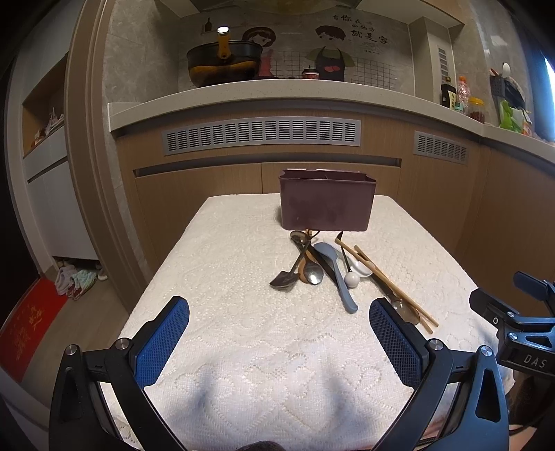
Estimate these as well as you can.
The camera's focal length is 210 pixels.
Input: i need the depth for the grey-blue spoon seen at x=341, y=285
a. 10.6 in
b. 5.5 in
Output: a. 10.6 in
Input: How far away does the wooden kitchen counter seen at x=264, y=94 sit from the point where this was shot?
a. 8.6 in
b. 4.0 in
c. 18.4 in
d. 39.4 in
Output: c. 18.4 in
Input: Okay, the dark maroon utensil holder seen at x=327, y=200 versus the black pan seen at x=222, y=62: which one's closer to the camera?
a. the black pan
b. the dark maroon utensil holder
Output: b. the dark maroon utensil holder
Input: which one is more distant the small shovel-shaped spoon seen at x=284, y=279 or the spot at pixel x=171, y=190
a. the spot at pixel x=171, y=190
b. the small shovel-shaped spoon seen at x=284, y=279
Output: a. the spot at pixel x=171, y=190
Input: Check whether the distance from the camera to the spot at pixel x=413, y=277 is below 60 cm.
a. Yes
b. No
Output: a. Yes
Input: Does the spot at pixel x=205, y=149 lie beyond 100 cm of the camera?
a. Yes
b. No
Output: b. No
